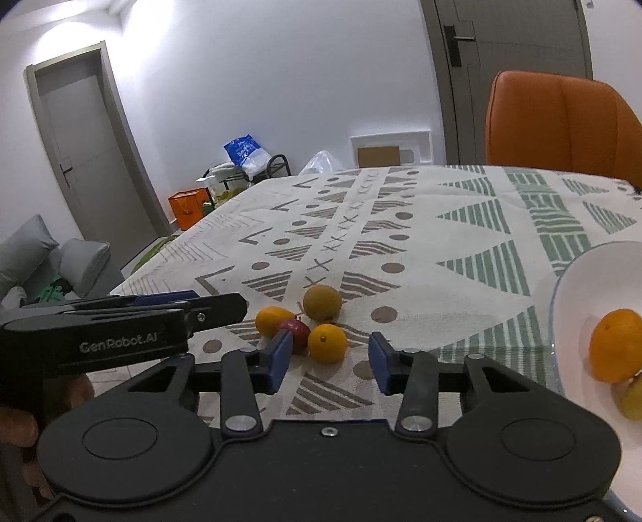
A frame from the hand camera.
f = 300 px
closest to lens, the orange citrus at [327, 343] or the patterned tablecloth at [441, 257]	the orange citrus
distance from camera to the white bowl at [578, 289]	13.7cm
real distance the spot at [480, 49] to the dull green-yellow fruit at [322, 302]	156.5cm
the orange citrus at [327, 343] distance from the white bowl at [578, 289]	16.3cm
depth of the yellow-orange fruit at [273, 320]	20.4cm
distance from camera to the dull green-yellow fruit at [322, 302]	21.2cm
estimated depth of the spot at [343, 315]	21.8cm
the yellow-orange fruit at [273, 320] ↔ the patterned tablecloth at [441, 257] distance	14.5cm
